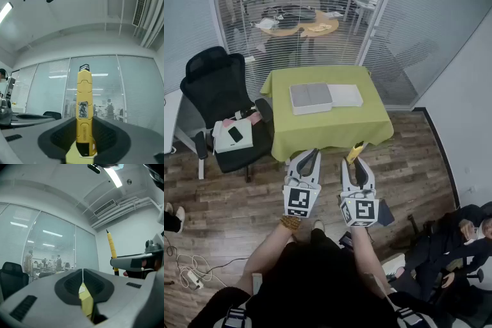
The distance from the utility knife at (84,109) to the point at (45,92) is 1.37 metres.
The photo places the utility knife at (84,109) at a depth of 0.11 metres.
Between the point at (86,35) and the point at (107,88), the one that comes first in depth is the point at (107,88).
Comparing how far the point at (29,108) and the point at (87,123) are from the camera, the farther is the point at (29,108).
